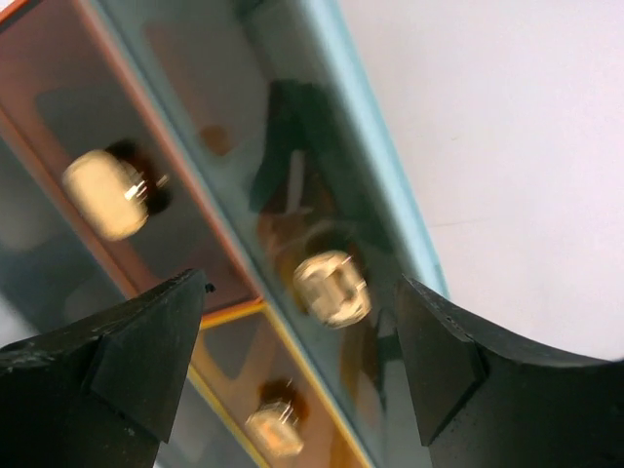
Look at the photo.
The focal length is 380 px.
### Please estimate how far pixel column 11, row 363 lies from pixel column 260, row 174. Report lengths in metres. Tell me briefly.
Measured point to point, pixel column 11, row 363 and pixel column 260, row 174 are 0.120 m apart.

### i need the depth for pixel column 76, row 125
Report lengths in metres. Tell me briefly.
Measured from the camera, pixel column 76, row 125 is 0.156 m away.

### At what distance from the camera does pixel column 11, row 363 appear (metres)? Tell me briefly.
The camera is separated from pixel column 11, row 363 by 0.055 m.

### Is the camera more than 0.3 m away from pixel column 394, row 52? Yes or no?
Yes

### In the actual world, pixel column 76, row 125 is how far from pixel column 61, row 215 (metres)? Tell me briefly.
The straight-line distance between pixel column 76, row 125 and pixel column 61, row 215 is 0.048 m.

### Tell me the distance from the viewpoint to pixel column 61, row 215. Report lengths in metres. Tell me briefly.
Pixel column 61, row 215 appears at a camera distance of 0.179 m.

